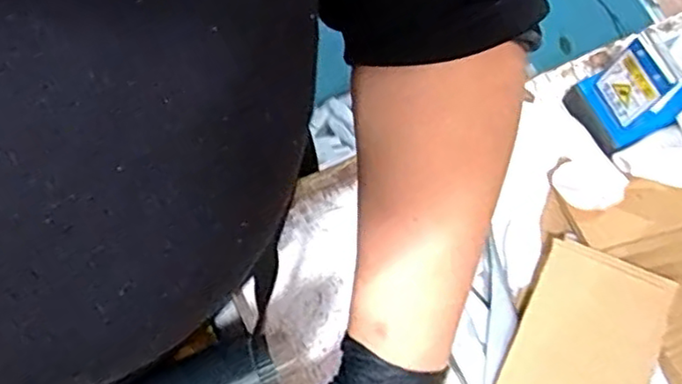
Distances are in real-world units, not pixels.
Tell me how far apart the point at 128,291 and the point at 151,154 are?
0.038 meters

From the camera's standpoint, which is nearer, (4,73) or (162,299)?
(4,73)

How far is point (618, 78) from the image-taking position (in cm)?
48.1

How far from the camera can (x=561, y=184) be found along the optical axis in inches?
20.04

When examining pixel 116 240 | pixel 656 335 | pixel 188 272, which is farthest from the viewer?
pixel 656 335

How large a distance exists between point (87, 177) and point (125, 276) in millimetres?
30

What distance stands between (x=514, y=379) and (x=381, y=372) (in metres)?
0.175

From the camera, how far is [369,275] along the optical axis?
329mm

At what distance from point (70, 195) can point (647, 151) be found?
45.6 centimetres

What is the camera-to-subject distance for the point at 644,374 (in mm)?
442

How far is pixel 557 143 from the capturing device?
1.775 ft

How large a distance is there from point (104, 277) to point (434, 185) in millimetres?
172

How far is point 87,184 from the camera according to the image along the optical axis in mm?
145

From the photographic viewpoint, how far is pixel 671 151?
1.600 feet

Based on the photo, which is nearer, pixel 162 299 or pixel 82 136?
pixel 82 136

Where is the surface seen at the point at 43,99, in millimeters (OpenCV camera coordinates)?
(-59, -18, 134)

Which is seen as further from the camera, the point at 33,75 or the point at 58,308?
the point at 58,308

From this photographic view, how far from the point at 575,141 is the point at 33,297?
1.512ft

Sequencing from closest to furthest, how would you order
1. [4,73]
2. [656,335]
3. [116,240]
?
[4,73], [116,240], [656,335]

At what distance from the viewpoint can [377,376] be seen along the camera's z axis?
33.2cm

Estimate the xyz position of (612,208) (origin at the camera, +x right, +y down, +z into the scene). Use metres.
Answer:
(0.203, 0.012, 0.497)

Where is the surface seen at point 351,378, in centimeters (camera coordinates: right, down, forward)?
(0.6, 9.3, 34.0)

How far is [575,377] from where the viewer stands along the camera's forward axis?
45.6 cm
